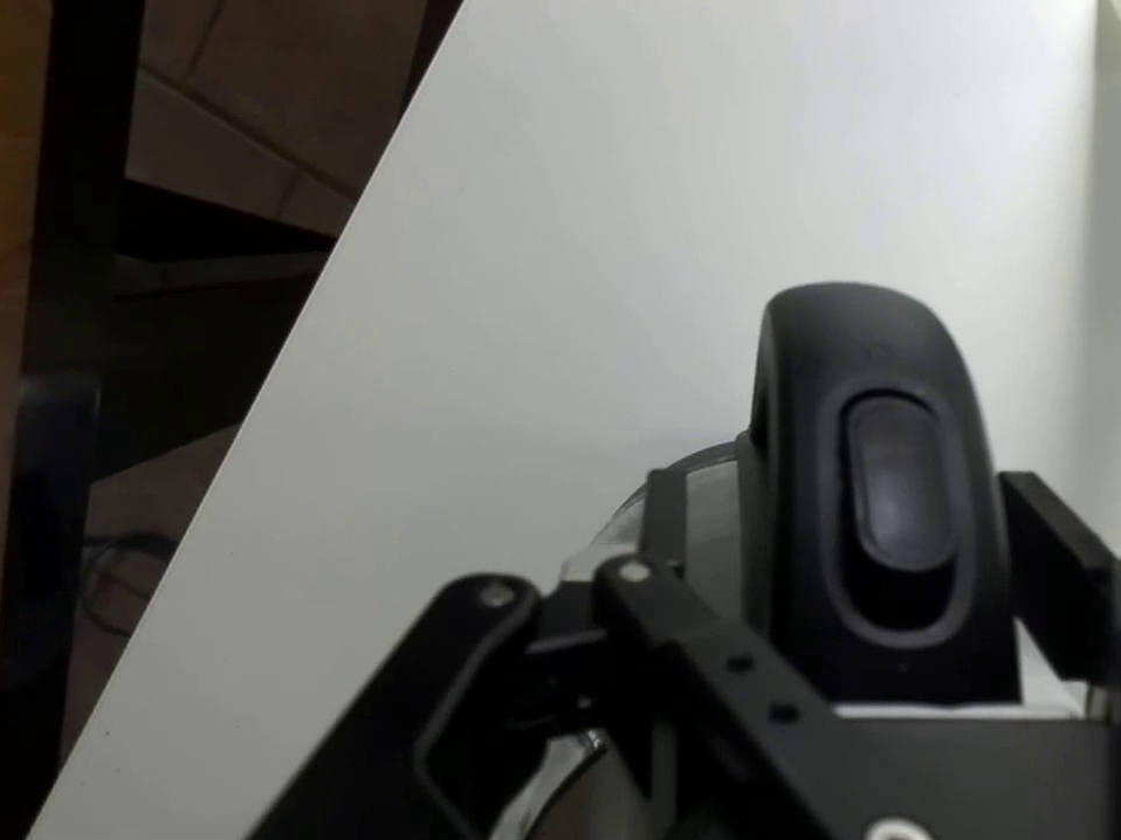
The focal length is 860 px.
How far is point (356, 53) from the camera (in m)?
1.015
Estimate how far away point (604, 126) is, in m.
0.309
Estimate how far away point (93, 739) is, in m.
0.370
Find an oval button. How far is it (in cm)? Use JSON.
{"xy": [906, 486], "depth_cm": 14.4}
